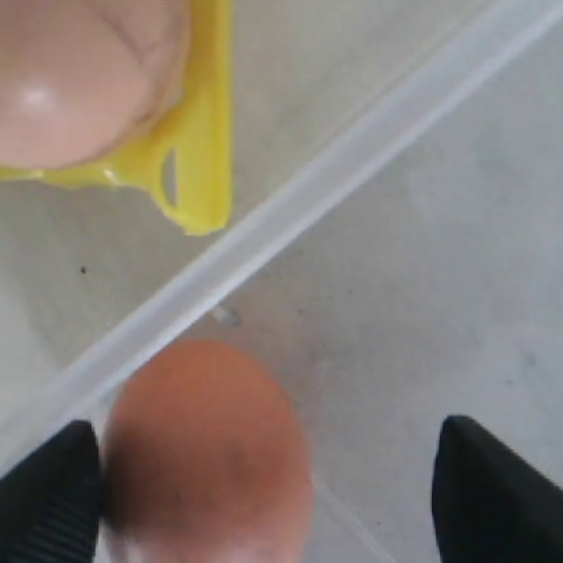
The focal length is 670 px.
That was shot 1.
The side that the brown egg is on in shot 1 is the left.
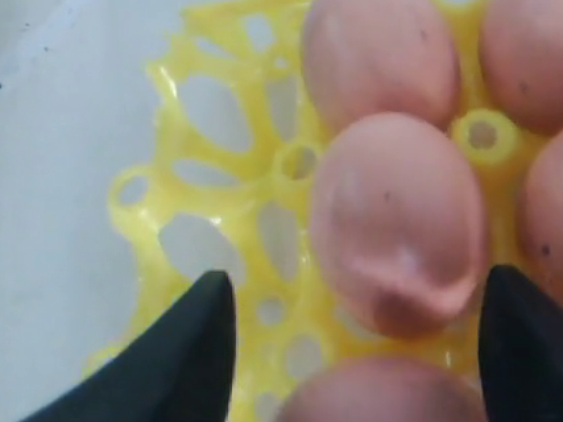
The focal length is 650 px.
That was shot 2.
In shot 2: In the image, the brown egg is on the right.
